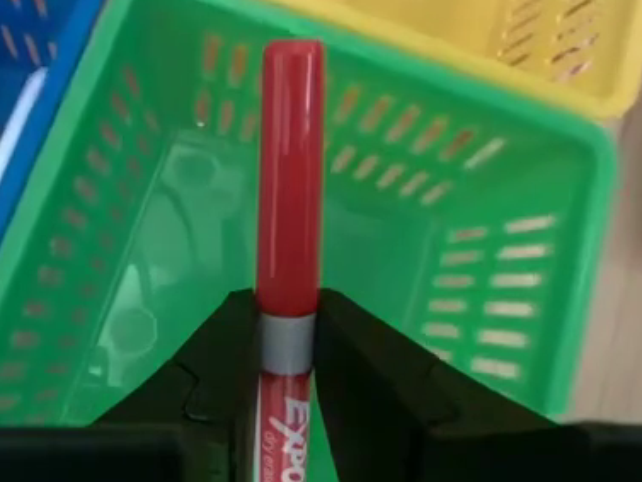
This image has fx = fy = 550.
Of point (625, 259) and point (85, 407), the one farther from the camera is point (625, 259).
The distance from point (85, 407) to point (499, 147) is 5 inches.
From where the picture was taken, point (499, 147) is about 5 inches away.
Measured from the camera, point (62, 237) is 4 inches away.
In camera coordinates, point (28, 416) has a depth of 5 inches.
